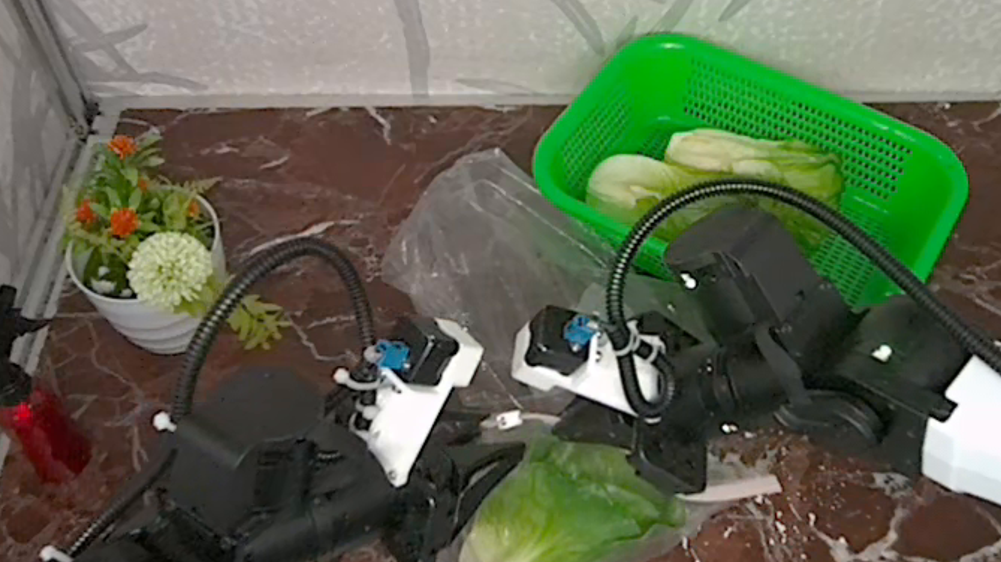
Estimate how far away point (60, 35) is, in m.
1.177
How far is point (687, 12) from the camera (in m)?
1.187
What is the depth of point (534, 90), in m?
1.260
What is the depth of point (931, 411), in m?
0.521
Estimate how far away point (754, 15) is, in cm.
118.9
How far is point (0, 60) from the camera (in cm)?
112.6
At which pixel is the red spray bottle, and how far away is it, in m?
(54, 446), 0.916 m
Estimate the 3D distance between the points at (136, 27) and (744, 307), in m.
0.849
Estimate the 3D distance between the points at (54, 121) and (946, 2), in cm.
99.0
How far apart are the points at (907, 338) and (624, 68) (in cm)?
65.2
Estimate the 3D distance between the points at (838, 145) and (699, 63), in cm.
16.9
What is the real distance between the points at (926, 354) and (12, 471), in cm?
78.3
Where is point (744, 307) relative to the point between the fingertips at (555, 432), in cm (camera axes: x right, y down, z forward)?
10.2, -9.8, -14.4
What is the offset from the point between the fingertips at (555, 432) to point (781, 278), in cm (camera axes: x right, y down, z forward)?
12.0, -11.4, -15.5
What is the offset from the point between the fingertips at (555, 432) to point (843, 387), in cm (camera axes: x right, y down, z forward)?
14.3, -6.3, -19.2
